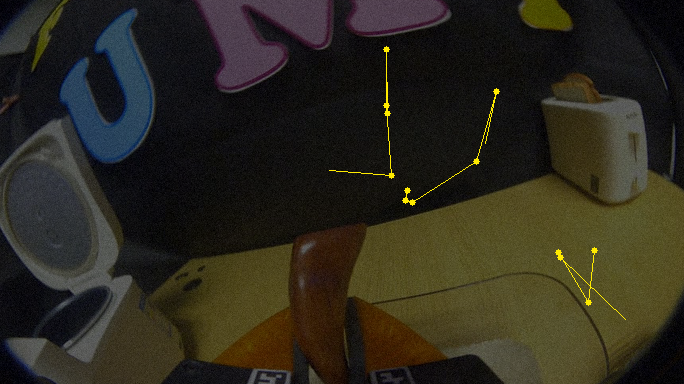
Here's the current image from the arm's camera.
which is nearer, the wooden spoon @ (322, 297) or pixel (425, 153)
The wooden spoon @ (322, 297) is in front.
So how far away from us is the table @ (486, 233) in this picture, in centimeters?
It's 35.6 cm away.
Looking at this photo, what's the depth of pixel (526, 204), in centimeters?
It's 37.8 cm away.
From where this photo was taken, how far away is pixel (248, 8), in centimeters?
Around 25.2 cm.
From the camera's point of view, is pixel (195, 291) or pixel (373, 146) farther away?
Pixel (195, 291) is the farther one.
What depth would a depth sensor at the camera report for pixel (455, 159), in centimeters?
About 41.5 cm from the camera.
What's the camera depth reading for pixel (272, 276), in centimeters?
Looks like 45.9 cm.
